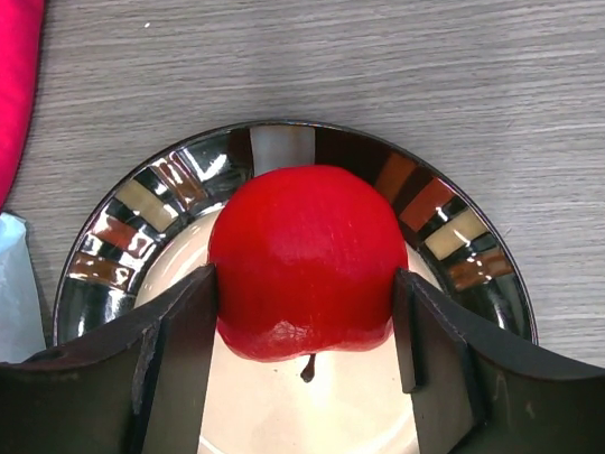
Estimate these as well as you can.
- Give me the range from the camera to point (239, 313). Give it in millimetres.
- Roughly 141 millimeters
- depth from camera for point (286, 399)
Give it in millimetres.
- Roughly 218 millimeters
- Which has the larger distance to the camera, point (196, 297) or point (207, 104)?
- Point (207, 104)
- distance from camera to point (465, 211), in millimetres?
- Roughly 178 millimeters
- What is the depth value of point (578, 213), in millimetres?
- Roughly 197 millimeters
